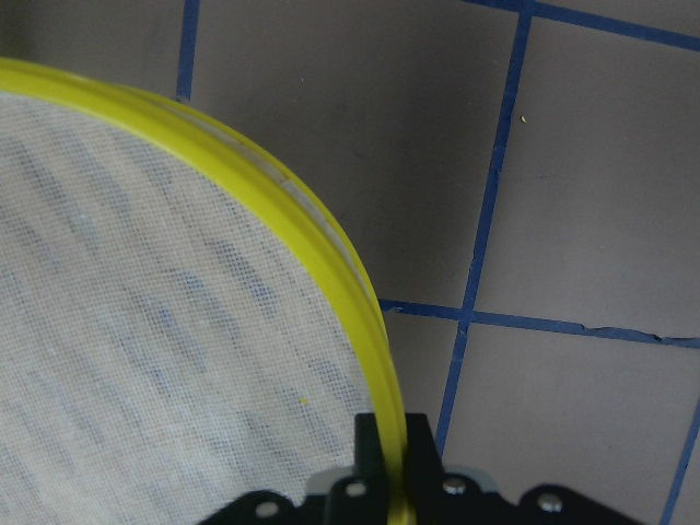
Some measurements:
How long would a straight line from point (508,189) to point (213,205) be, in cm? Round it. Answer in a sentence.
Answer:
The estimated distance from point (213,205) to point (508,189) is 30cm.
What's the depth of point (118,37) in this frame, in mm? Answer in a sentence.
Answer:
In camera coordinates, point (118,37) has a depth of 348mm.
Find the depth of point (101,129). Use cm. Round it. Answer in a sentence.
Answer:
The camera sees point (101,129) at a depth of 15cm.
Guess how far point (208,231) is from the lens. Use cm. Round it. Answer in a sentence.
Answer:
From the lens, point (208,231) is about 15cm away.
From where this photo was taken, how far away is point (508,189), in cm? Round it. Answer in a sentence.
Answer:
In this image, the depth of point (508,189) is roughly 40cm.
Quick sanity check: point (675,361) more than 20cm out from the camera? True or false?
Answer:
True.
